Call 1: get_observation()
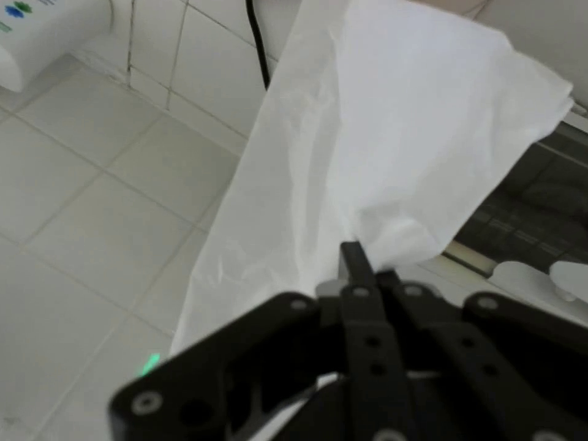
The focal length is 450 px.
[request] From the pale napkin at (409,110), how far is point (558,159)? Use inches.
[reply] My estimate is 7.9 in.
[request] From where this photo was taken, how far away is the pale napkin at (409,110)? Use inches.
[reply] About 6.2 in.
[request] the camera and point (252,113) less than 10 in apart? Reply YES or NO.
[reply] NO
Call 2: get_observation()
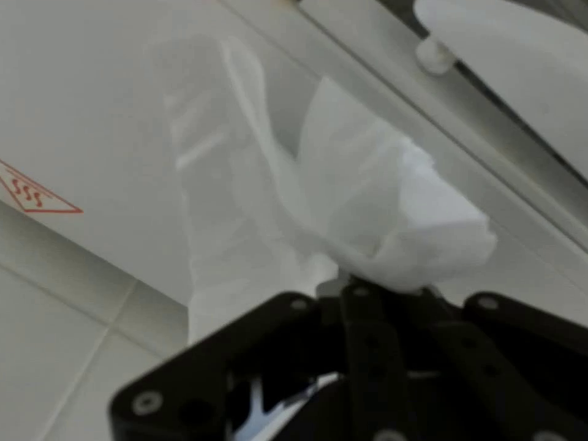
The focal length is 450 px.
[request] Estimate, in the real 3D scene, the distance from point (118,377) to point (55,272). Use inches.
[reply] Close to 3.1 in.
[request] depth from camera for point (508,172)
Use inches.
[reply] It's about 5.0 in away.
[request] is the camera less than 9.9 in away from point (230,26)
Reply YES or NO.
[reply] YES
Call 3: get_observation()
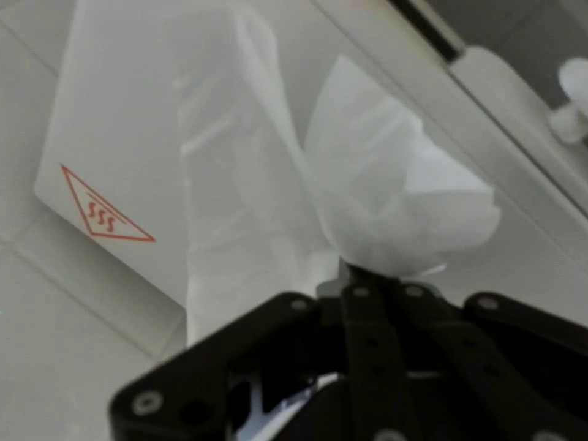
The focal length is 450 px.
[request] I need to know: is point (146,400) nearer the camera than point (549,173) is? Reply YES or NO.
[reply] YES
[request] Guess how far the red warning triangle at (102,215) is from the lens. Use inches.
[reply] Close to 9.2 in.
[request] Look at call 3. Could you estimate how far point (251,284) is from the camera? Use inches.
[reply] About 7.3 in.
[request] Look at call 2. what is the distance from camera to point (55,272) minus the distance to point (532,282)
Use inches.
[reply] Roughly 4.6 in farther from the camera.
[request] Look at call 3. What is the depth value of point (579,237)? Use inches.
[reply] Looks like 5.3 in.
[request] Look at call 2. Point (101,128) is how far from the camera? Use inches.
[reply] Roughly 6.8 in.
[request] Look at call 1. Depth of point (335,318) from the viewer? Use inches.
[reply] 4.8 in, roughly.
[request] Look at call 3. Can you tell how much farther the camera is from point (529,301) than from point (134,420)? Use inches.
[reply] 3.1 in more distance.
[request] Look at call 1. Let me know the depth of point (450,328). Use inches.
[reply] It's 4.1 in away.
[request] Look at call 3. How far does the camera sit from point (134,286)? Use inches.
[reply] Point (134,286) sits about 11.4 in away.
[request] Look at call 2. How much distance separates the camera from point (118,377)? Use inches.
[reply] Maybe 11.0 in.
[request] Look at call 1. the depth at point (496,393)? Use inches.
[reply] Roughly 3.2 in.
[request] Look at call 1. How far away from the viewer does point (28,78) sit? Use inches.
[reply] That's 16.2 in.
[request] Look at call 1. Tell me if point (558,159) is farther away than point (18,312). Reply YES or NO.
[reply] NO
